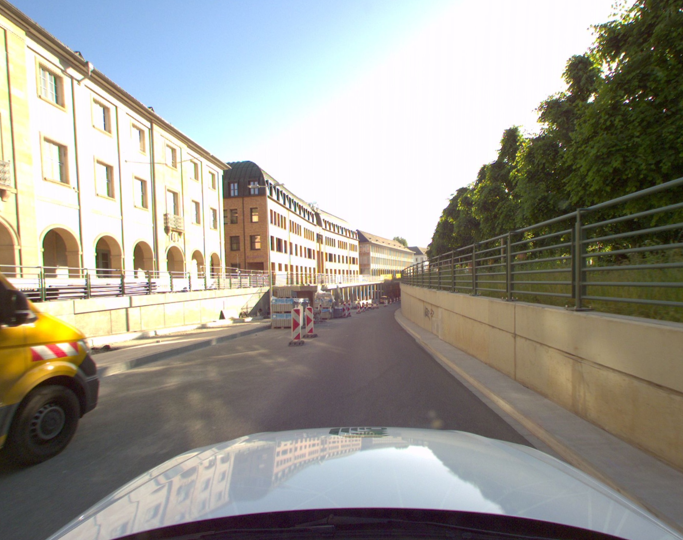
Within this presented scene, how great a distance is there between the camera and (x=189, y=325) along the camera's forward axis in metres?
21.3

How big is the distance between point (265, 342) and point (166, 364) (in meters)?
4.27

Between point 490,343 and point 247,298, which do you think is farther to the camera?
point 247,298

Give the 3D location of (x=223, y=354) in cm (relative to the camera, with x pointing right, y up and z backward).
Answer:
(-325, -230, -975)

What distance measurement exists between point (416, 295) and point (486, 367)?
35.2 ft

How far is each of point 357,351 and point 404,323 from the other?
1027 cm

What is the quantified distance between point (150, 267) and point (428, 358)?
2485cm

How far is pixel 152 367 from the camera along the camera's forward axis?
799 cm

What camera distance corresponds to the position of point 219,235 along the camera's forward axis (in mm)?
37781

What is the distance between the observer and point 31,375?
3.29 meters

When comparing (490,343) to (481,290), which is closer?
(490,343)

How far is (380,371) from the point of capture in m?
7.08

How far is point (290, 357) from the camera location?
892cm

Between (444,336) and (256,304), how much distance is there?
2542cm

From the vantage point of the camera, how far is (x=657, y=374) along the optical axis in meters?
2.81

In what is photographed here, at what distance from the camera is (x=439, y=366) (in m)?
7.35

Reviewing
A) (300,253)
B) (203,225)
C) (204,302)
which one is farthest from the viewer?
(300,253)

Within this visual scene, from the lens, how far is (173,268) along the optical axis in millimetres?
34259

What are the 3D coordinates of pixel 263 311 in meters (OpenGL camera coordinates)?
(-7.72, -4.15, -35.34)

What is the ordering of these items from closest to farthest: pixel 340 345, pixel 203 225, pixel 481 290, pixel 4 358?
pixel 4 358, pixel 481 290, pixel 340 345, pixel 203 225

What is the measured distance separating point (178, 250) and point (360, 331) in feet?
68.2

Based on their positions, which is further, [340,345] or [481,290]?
[340,345]

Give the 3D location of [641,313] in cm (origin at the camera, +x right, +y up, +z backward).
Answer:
(337, -48, -384)
